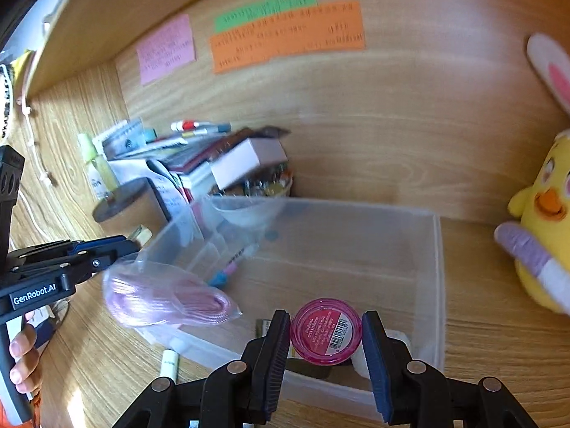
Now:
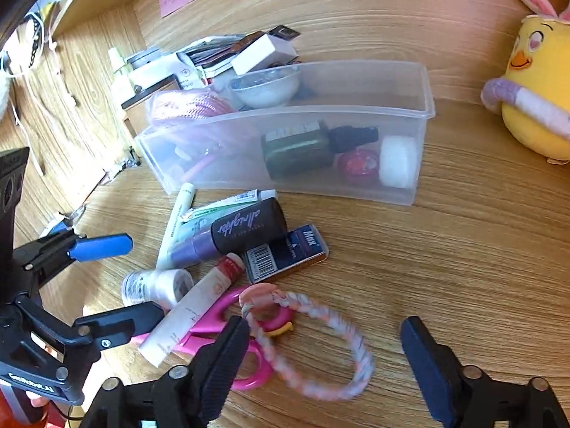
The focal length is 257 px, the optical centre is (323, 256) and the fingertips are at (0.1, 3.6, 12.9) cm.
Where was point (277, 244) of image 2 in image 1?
out of view
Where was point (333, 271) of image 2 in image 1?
out of view
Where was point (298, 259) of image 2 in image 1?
out of view
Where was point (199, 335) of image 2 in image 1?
out of view
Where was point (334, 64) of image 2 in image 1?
[328, 203]
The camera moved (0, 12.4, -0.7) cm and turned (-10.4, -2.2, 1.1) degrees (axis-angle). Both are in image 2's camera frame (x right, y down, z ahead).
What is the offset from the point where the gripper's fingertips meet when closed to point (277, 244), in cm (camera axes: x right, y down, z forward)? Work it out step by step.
In image 1: out of view, so can't triangulate
Estimated depth ≈ 15.9 cm
Right of the camera = (x − centre x) × depth / focal length = (277 − 323) × 15.9 / 257 = -2.8 cm
Down from the camera = (y − centre y) × depth / focal length = (244 − 256) × 15.9 / 257 = -0.7 cm
Offset = (right, down, depth) − fingertips = (-2.8, -0.7, 15.9) − (0.1, 3.6, 12.9) = (-2.9, -4.3, 3.0) cm
Between the fingers? no
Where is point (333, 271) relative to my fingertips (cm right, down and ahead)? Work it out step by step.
In image 1: out of view, so can't triangulate
Estimated depth ≈ 15.1 cm
Right of the camera = (x − centre x) × depth / focal length = (333 − 323) × 15.1 / 257 = 0.6 cm
Down from the camera = (y − centre y) × depth / focal length = (271 − 256) × 15.1 / 257 = 0.9 cm
Offset = (right, down, depth) − fingertips = (0.6, 0.9, 15.1) − (0.1, 3.6, 12.9) = (0.5, -2.7, 2.2) cm
Between the fingers? no
